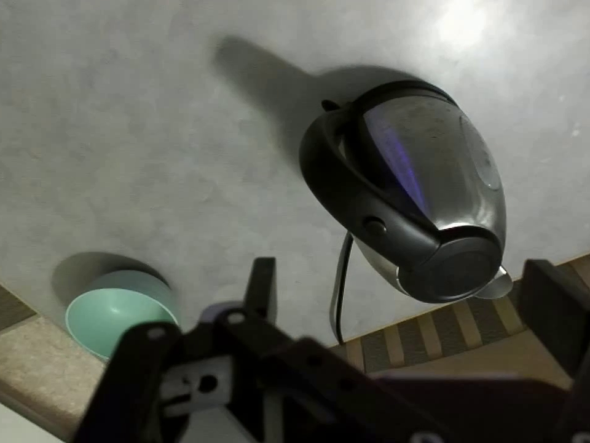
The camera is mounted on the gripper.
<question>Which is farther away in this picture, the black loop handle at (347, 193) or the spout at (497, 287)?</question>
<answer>the spout</answer>
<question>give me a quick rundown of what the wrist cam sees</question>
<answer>A kettle with a black handle and a mint-green bowl sit on a mottled grey surface. Dark gripper parts fill the bottom of the frame, and a striped patterned area shows past the edge of the surface. A bright light reflects off the surface at the upper right.</answer>
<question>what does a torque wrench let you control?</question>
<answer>How tightly a fastener is turned</answer>
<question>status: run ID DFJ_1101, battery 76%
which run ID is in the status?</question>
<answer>The run ID is DFJ_1101.</answer>
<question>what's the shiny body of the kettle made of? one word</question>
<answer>Metal</answer>
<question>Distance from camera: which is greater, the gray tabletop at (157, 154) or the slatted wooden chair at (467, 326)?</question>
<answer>the slatted wooden chair</answer>
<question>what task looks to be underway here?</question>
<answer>The gripper seems to be moving in on the kettle, maybe to pick it up.</answer>
